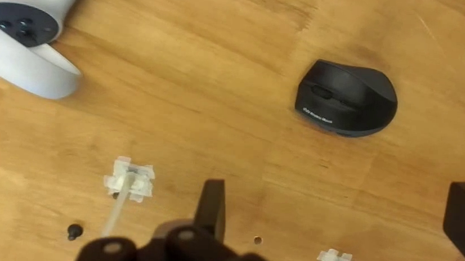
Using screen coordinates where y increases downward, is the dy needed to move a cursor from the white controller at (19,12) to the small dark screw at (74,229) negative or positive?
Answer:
positive
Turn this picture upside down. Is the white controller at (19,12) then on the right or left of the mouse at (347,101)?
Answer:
right
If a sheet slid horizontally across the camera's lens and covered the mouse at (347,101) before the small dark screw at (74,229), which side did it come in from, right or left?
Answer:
right
